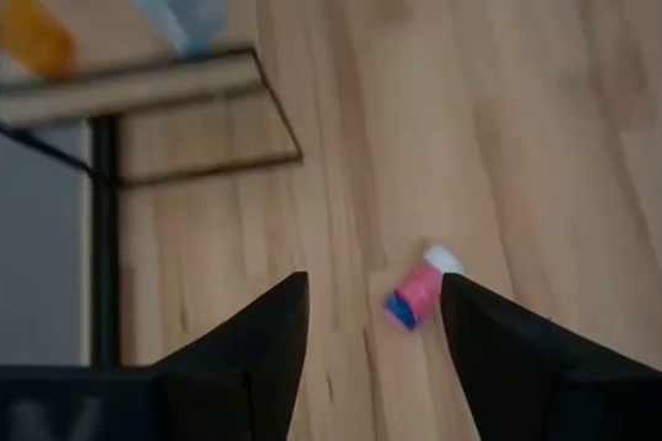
<question>The gripper should point straight at the pink bottle at (411,300). How far must it move in each in-plane direction?
(a) left: 45 mm / up: 125 mm
(b) right: 45 mm / up: 125 mm
(c) right: 45 mm / down: 125 mm
(d) left: 45 mm / down: 125 mm</question>
<answer>(c) right: 45 mm / down: 125 mm</answer>
<question>Along the line the hand is pointing, how far ahead of the fingertips does the pink bottle at (411,300) lie?
(a) 124 mm
(b) 205 mm
(c) 339 mm
(d) 560 mm</question>
<answer>(b) 205 mm</answer>
